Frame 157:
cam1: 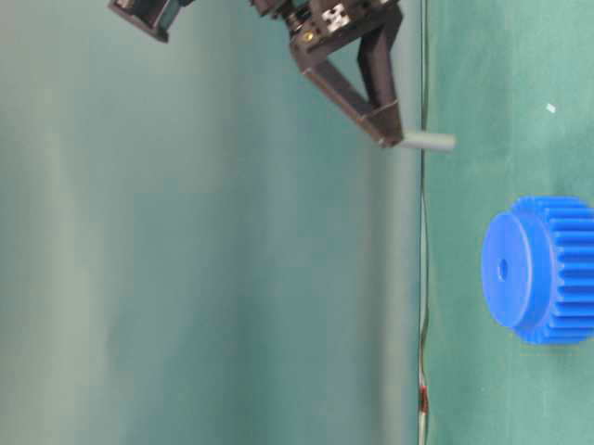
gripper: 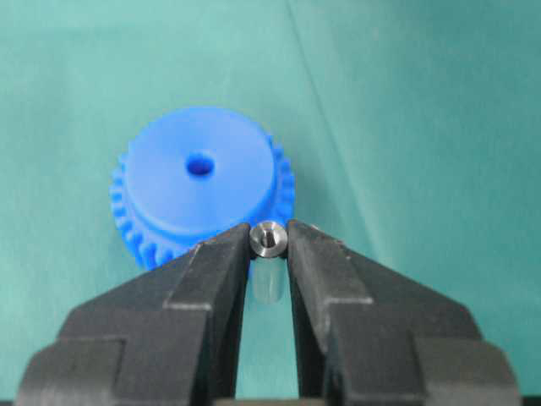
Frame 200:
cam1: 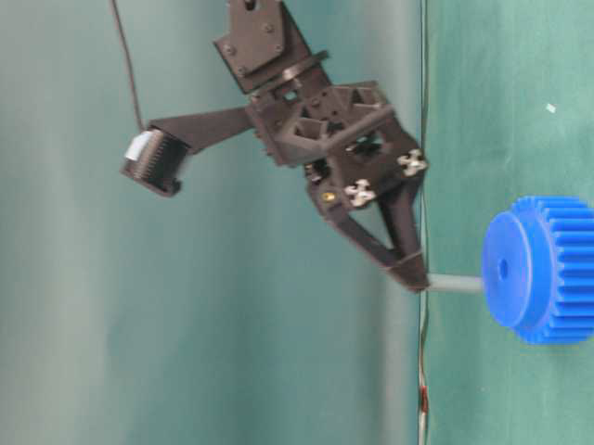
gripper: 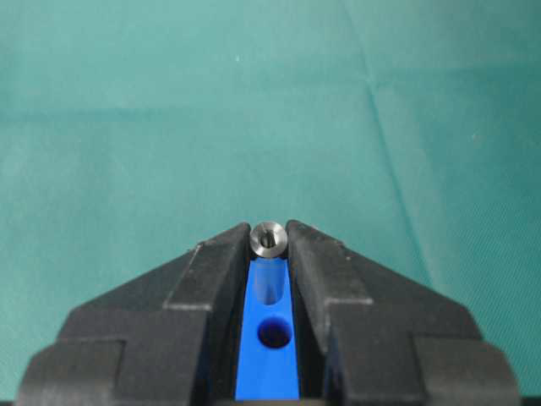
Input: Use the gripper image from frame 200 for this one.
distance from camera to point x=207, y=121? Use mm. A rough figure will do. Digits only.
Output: 291
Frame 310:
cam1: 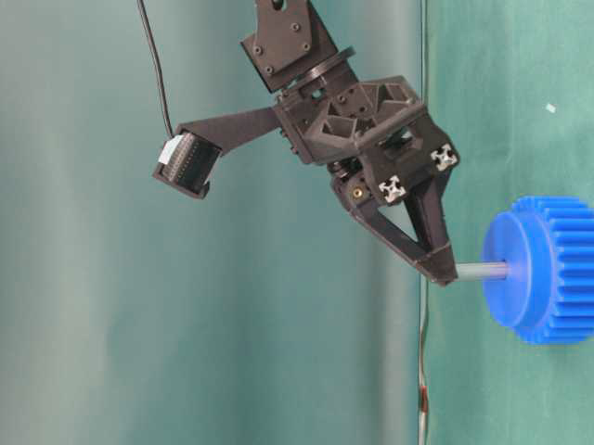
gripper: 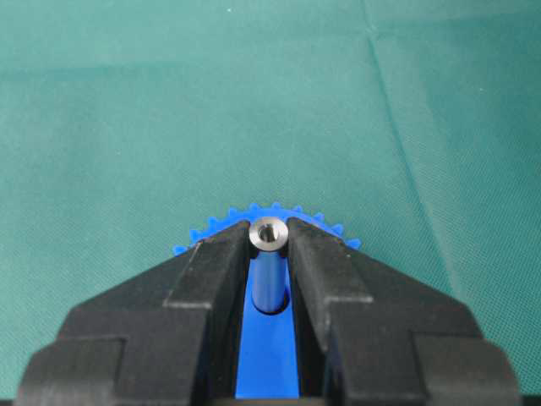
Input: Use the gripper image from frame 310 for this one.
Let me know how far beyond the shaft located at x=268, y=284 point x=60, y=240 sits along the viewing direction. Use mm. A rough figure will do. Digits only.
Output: 66
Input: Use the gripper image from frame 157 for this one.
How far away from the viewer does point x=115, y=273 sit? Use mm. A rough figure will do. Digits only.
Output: 263
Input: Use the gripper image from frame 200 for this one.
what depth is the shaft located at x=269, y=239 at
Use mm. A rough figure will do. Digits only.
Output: 160
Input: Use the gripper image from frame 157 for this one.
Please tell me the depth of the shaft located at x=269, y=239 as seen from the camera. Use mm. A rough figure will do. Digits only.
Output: 159
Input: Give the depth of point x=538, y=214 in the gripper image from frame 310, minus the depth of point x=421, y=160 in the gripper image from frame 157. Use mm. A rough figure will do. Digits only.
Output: -51
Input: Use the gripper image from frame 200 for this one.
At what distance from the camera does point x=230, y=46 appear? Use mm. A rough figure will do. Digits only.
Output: 316
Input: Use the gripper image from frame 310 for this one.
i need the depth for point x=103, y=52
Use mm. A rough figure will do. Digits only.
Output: 282
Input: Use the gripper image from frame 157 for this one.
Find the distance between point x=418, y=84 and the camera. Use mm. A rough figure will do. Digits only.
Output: 321
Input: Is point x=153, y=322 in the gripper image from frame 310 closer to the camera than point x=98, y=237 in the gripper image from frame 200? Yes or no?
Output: yes
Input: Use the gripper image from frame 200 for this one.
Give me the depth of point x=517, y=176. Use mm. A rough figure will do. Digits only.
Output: 279
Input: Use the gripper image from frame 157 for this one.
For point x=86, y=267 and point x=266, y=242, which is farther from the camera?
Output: point x=86, y=267
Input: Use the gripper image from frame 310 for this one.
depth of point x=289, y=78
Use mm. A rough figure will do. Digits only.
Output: 276
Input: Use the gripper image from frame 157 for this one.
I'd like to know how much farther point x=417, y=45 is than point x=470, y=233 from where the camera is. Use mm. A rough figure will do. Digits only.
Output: 58
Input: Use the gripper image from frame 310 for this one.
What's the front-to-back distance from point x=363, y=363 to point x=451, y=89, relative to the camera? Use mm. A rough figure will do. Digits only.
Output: 199
